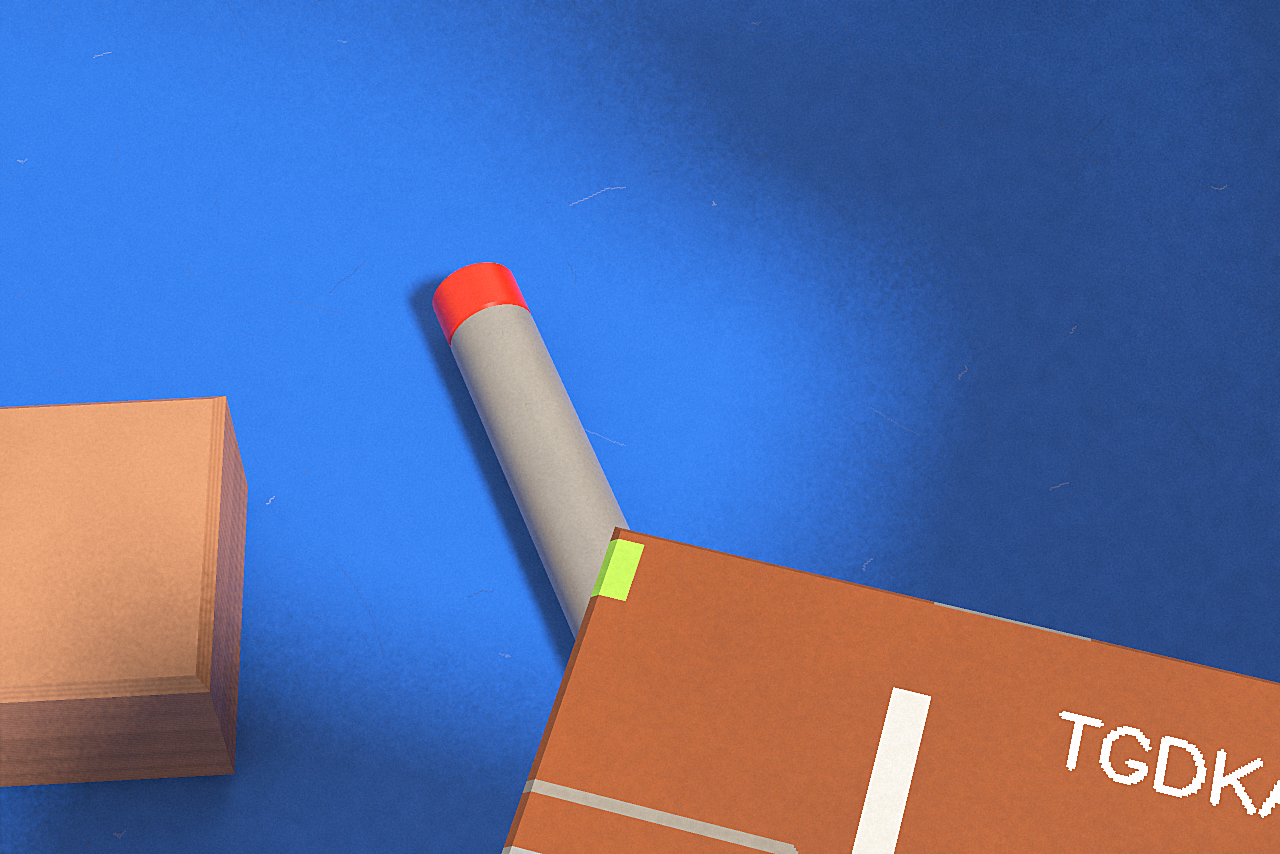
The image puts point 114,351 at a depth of 17.4 in.
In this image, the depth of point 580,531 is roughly 15.7 in.
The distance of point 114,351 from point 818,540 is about 5.4 in.
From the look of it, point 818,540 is 16.4 in from the camera.
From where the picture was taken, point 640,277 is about 17.8 in away.
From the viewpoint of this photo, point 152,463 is 15.3 in away.
